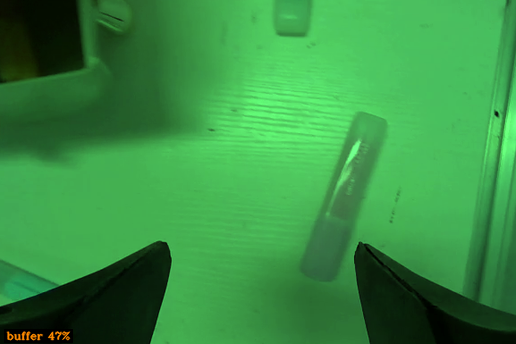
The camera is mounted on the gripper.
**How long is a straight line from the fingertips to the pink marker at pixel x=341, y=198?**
The fingertips are 10.6 cm from the pink marker at pixel x=341, y=198.

